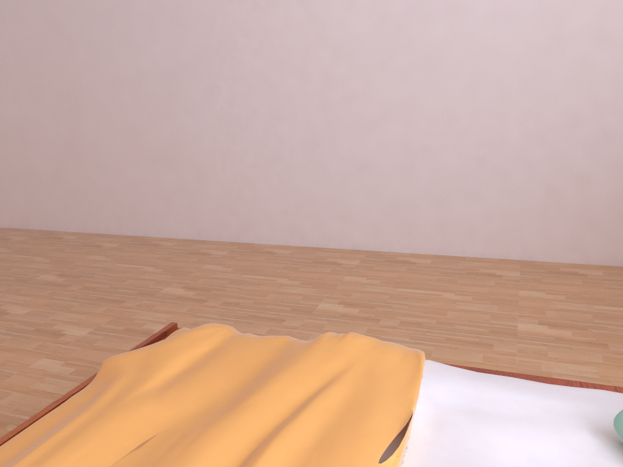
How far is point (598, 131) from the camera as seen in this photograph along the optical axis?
2551 millimetres

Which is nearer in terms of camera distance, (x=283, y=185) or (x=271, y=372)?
(x=271, y=372)

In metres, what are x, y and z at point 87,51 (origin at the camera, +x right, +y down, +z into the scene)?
(-1.44, -1.17, 3.48)

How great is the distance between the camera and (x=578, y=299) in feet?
7.51

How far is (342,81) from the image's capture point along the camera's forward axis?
2.93 meters

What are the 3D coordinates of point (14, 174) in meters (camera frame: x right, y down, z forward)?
(-2.20, -0.43, 3.99)

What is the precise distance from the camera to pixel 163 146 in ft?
11.3

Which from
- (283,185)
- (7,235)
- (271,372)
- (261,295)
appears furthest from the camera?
(7,235)

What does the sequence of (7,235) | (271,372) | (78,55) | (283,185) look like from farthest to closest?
(7,235) > (78,55) > (283,185) > (271,372)

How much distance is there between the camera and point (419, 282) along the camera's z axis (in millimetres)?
2579

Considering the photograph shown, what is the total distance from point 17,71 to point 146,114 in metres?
1.08

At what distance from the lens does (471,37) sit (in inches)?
104

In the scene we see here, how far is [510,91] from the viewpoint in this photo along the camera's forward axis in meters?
2.64

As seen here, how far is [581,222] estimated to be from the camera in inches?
105

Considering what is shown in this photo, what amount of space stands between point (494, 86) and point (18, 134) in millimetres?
3246

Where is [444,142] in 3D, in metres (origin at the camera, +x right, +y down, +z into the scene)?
(0.69, -0.48, 2.82)

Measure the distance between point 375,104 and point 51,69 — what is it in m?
2.25

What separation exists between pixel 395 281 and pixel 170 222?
1.69m

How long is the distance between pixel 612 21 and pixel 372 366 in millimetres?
2154

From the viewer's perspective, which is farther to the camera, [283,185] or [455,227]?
[283,185]

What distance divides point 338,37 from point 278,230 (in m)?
1.17

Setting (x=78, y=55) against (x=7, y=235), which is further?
(x=7, y=235)

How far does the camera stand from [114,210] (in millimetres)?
3735
